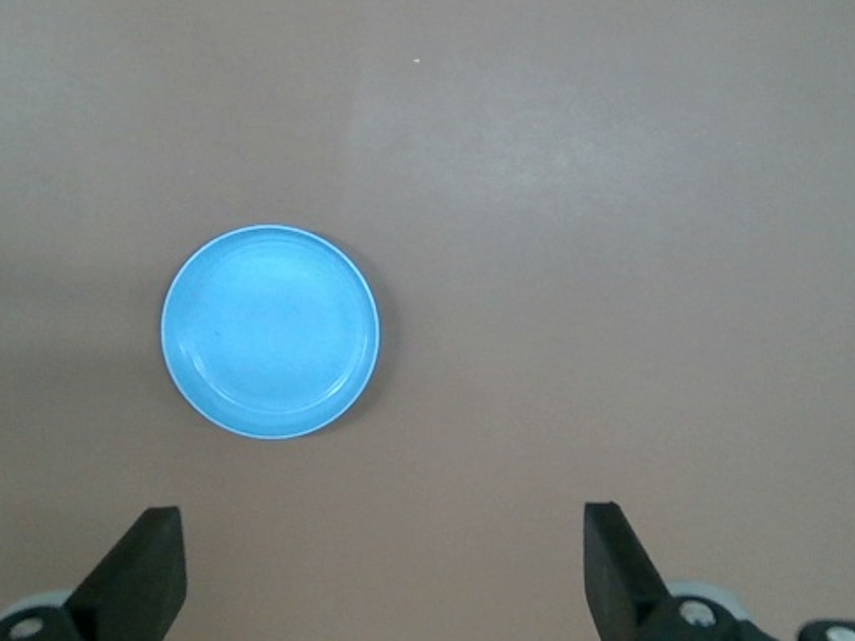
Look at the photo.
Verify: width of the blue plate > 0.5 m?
no
